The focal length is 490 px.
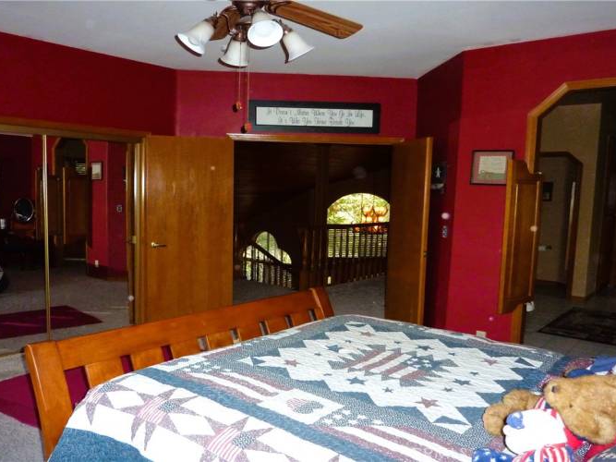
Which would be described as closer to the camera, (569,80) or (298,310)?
(298,310)

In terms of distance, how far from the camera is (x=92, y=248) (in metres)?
6.98

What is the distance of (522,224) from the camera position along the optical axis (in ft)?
12.0

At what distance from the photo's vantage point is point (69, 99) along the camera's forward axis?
398 centimetres

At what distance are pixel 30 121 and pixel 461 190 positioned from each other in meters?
3.48

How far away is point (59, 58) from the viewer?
3921 mm

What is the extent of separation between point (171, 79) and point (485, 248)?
3.26 metres

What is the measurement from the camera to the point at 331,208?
11.4m

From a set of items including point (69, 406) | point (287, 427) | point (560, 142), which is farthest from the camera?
point (560, 142)

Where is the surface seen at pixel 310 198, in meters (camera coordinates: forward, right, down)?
(9.35, 0.05, -0.63)

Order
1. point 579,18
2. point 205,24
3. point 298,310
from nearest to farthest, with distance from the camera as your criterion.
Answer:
point 205,24, point 298,310, point 579,18

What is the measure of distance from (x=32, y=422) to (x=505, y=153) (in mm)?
3709

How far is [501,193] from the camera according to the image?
3851 mm

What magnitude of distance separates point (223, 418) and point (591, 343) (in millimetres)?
4439

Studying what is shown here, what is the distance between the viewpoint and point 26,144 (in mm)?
5884

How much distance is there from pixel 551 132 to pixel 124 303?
6112 mm

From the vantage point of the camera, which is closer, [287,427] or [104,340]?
[287,427]

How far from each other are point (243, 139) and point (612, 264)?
6.25 m

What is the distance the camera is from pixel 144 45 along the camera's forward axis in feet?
12.9

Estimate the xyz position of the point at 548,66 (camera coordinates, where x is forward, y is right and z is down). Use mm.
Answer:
(3646, 1778, -1222)

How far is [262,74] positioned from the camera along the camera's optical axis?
15.4 feet

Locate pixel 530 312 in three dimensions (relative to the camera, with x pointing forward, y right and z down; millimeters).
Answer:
(5870, 2655, 976)

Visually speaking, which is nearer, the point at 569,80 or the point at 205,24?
the point at 205,24
